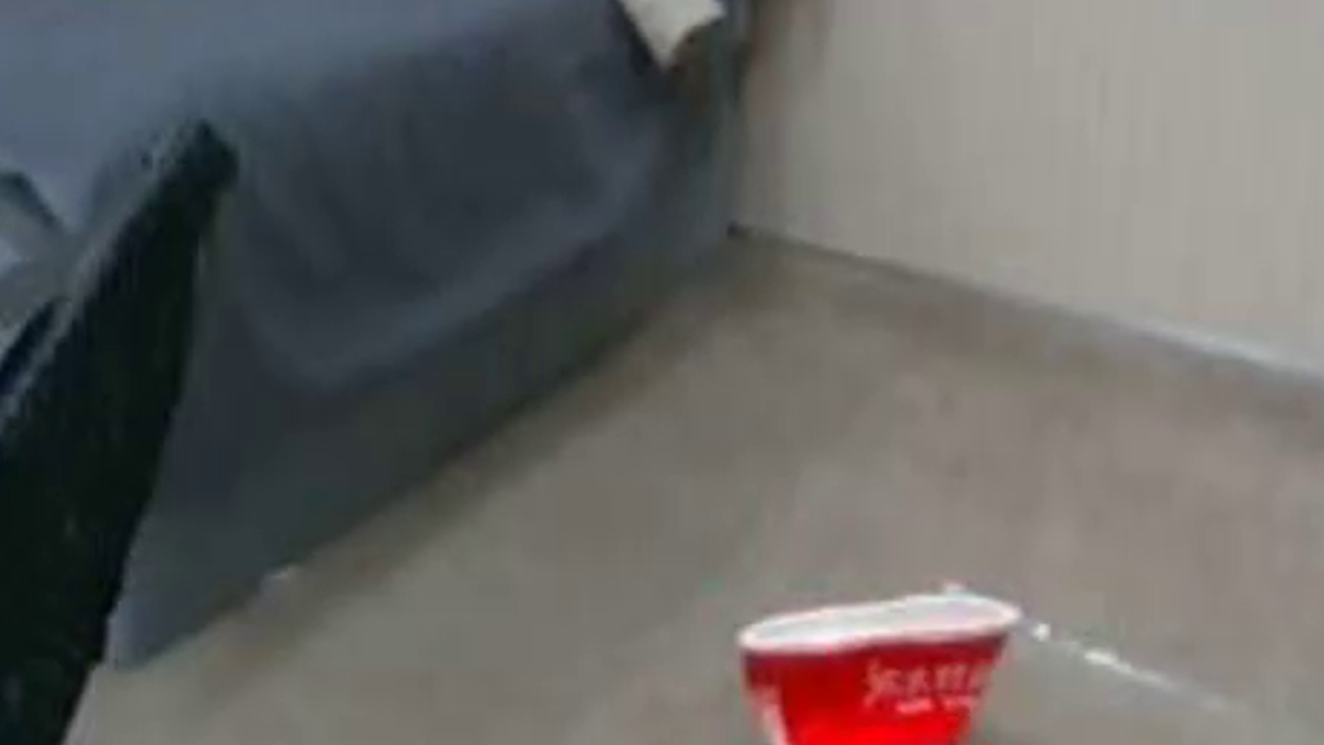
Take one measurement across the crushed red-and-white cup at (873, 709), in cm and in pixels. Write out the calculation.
True span: about 12.2 cm
Endpoints: (762, 726), (982, 694)
Span in pixels = sqrt((982 - 762)^2 + (726 - 694)^2) = 222 px
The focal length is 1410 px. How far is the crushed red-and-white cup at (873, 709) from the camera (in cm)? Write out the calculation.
Distance from the camera = focal length * true span / span in pixels = 1410 * 12.2 / 222 = 77.5 cm
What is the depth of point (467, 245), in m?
1.00
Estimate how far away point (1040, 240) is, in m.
1.29
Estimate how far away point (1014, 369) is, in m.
1.22
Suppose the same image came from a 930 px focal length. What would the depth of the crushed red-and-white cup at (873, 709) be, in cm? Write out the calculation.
Distance from the camera = focal length * true span / span in pixels = 930 * 12.2 / 222 = 51.1 cm
